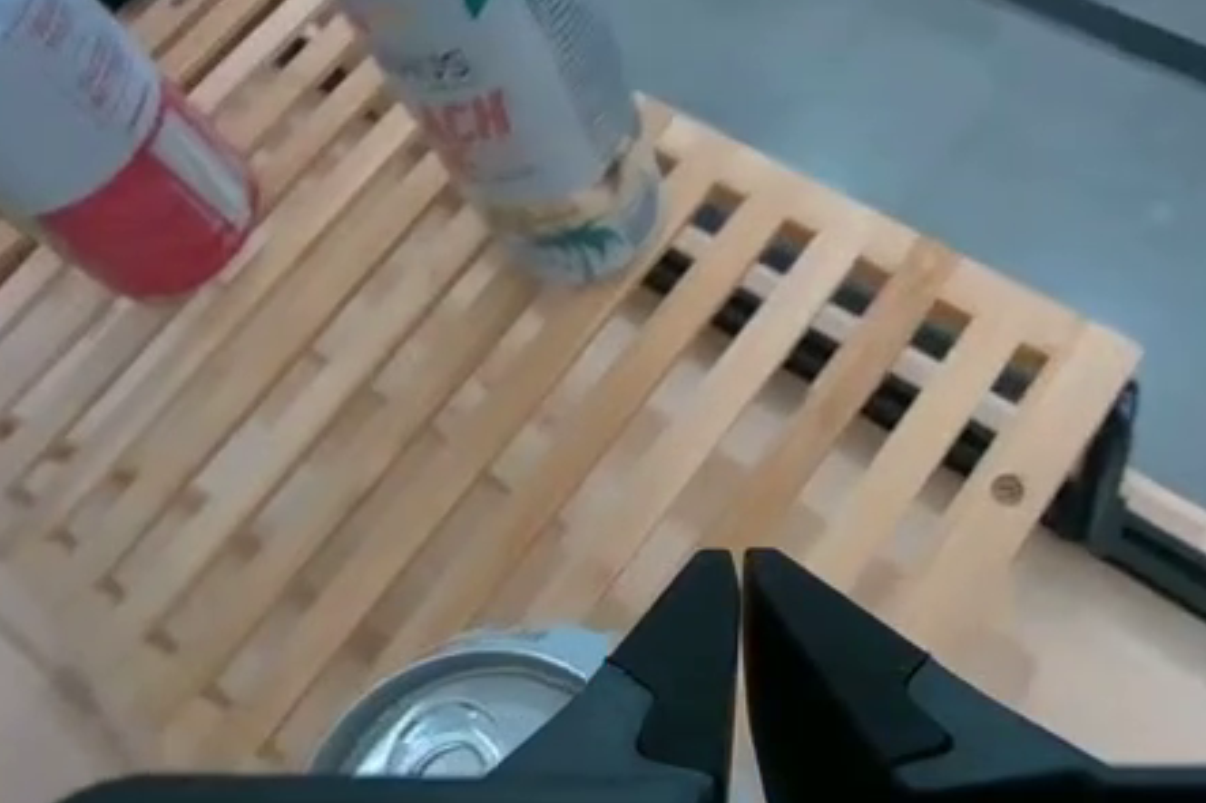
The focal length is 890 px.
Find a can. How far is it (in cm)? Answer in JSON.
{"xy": [494, 44], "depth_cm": 18.8}
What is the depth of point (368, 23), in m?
0.185
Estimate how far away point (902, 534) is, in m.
0.241
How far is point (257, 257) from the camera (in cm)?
30.4
